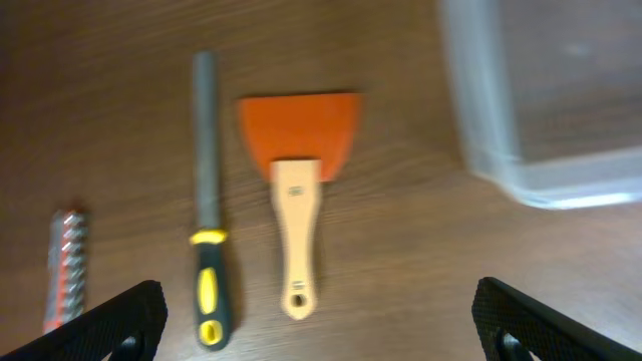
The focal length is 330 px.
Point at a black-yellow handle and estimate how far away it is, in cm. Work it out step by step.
Location: (213, 306)
Endpoints: (195, 291), (226, 289)
Size in the image = √((226 - 195)² + (291 - 289)²) = 31 px
Actual size ≈ 2.5 cm
Distance from the camera = focal length · actual size / size in the image = 330 · 2.5 / 31 = 26.6 cm
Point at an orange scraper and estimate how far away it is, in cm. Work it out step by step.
Location: (299, 126)
Endpoints: (299, 95), (310, 312)
Size in the image = √((310 - 299)² + (312 - 95)²) = 217 px
Actual size ≈ 17.6 cm
Distance from the camera = focal length · actual size / size in the image = 330 · 17.6 / 217 = 26.8 cm
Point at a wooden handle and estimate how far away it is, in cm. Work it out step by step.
Location: (295, 173)
Endpoints: (295, 161), (300, 319)
Size in the image = √((300 - 295)² + (319 - 161)²) = 158 px
Actual size ≈ 12.7 cm
Distance from the camera = focal length · actual size / size in the image = 330 · 12.7 / 158 = 26.5 cm
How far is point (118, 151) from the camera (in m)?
0.297
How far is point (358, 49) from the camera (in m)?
0.262
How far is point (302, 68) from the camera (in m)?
0.269
